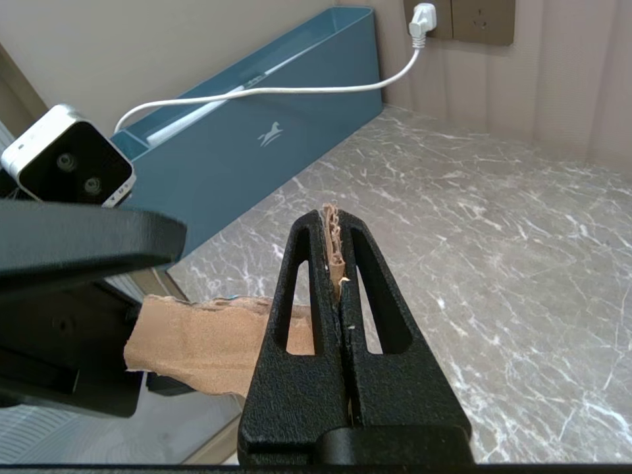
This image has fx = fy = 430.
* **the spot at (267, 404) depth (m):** 0.072
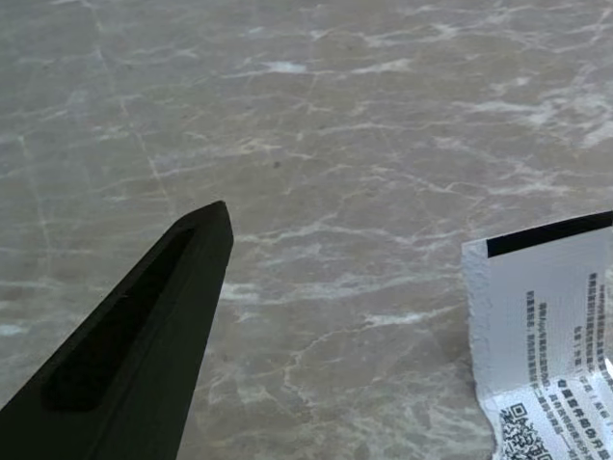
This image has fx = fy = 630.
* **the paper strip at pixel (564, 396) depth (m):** 0.149
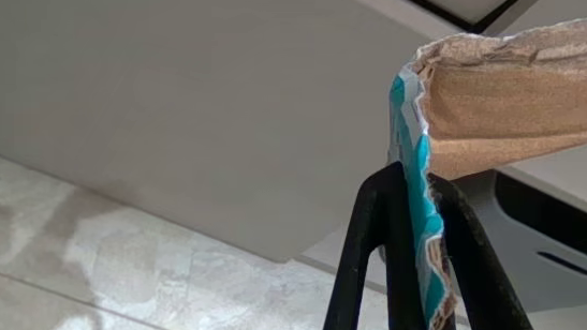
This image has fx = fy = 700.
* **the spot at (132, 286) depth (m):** 0.874
